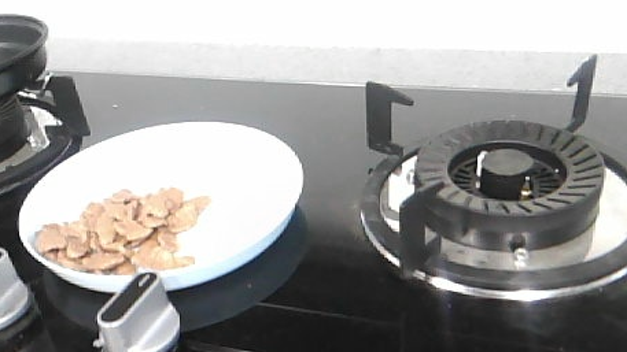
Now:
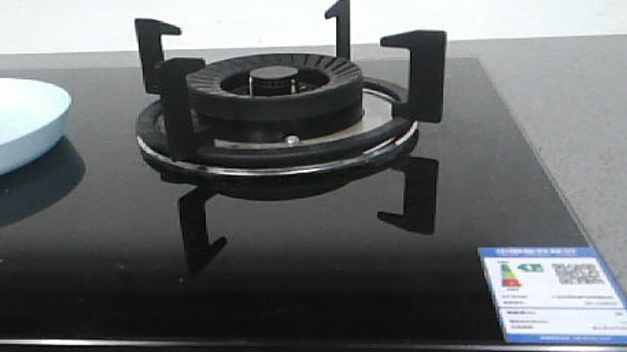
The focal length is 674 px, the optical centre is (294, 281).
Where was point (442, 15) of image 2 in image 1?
out of view
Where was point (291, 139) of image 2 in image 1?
[520, 252]
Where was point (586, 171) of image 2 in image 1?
out of view
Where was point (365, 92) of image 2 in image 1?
[601, 169]
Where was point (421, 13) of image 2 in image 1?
out of view
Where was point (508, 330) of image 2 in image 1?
out of view
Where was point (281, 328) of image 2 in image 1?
out of view
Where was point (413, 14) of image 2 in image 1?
out of view
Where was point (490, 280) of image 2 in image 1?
out of view
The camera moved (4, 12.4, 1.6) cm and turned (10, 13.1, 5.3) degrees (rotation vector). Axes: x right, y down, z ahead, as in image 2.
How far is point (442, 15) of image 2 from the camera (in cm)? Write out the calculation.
Same point in image 1: out of view, so can't triangulate
Estimated depth ≈ 66.2 cm
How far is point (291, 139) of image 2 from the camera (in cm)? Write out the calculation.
Same point in image 1: (520, 252)
Lens distortion: small
Corrected for the turn = (520, 252) rotated by (-10, -13.1, -5.3) degrees = (361, 356)
Disparity in y = 356 - 139 = 217 px
Pixels from centre = 356 - 281 = 75 px
Depth = (focal length × move down - pixels from centre × move ahead) / disparity = (674 × 12.4 - 75 × 1.6) / 217 = (8357.6 - 120) / 217 = 8237.6 / 217 = 38.0 cm
